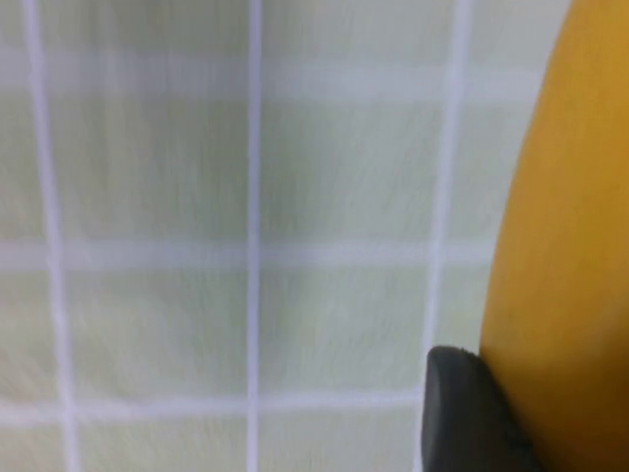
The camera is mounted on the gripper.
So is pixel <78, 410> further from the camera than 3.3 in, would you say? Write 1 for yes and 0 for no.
1

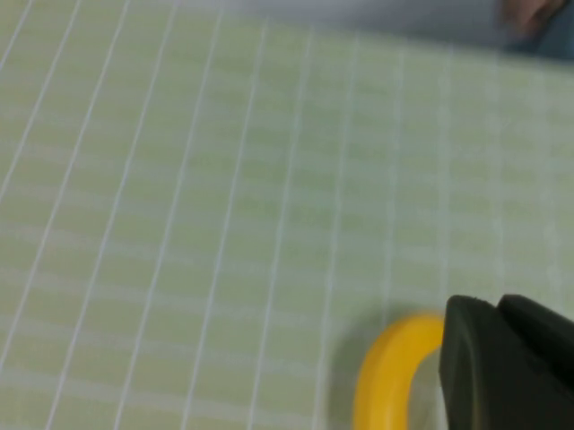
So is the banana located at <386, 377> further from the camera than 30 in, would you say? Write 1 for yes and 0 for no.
0

